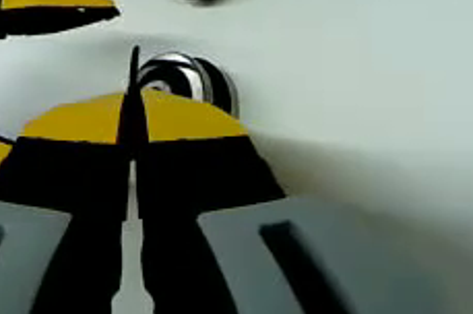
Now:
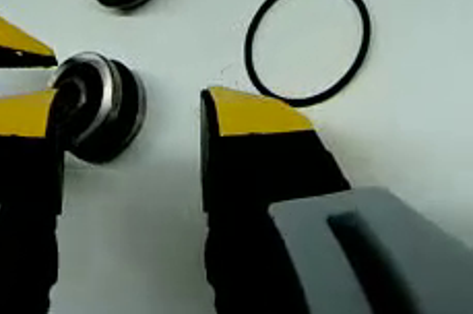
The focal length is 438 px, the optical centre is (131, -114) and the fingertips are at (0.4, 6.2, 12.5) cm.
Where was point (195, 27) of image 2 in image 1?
[283, 15]
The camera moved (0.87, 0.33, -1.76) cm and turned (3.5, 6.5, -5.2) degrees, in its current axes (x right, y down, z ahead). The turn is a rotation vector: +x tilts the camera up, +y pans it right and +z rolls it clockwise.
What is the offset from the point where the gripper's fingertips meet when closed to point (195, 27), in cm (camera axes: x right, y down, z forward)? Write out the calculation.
Match in image 1: (283, 15)
Lens distortion: too large to triangulate
Depth ≈ 16.1 cm
Right of the camera ≈ 2.4 cm
Down from the camera ≈ 5.4 cm
From the fingertips = (right, down, depth) - fingertips = (2.4, 5.4, 16.1) - (0.4, 6.2, 12.5) = (2.0, -0.8, 3.6) cm
Would the fingertips close on that exact spot? no
